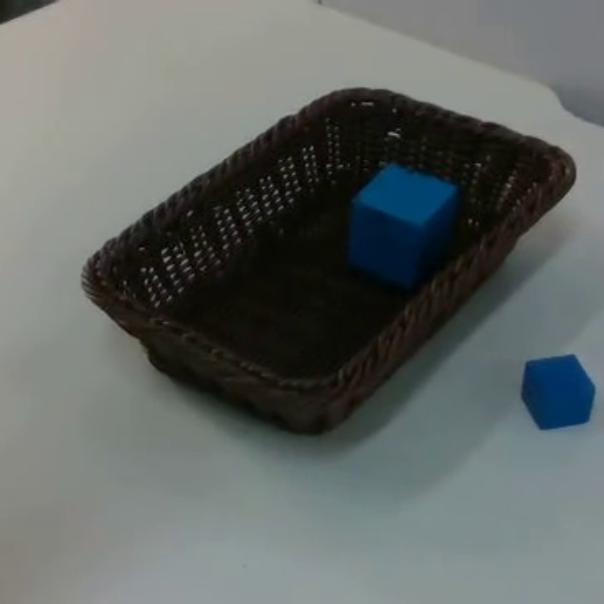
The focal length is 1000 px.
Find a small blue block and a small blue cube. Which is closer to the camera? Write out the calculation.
Small blue block: at (556, 383), depth ≈ 56.5 cm
Small blue cube: at (401, 218), depth ≈ 62.5 cm
Depths: 56.5 < 62.5
Closer to the camera: small blue block
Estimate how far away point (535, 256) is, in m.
0.697
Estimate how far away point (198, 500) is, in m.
0.554
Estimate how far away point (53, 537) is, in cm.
54.0
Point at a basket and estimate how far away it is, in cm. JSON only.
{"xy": [236, 289], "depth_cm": 67.3}
